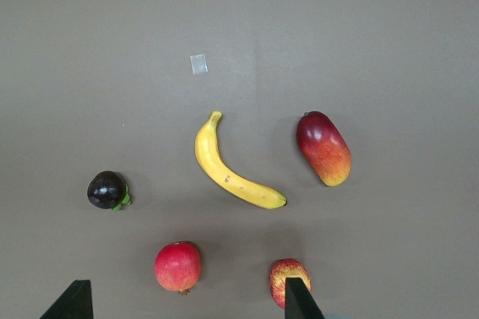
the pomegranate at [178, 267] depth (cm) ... 51.4
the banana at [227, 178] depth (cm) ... 51.6
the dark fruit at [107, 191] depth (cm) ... 52.0
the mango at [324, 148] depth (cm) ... 48.2
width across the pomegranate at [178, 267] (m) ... 0.075
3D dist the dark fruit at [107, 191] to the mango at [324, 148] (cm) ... 34.1
